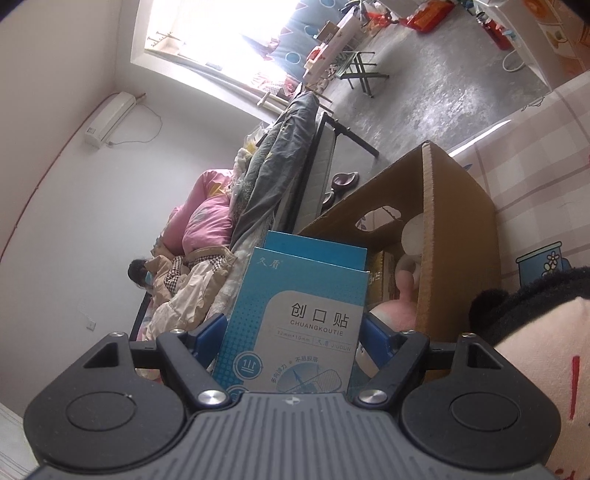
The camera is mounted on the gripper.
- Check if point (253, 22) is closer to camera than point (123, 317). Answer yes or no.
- no
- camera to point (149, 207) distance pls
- 8.4 ft
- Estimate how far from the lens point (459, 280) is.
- 0.6 ft
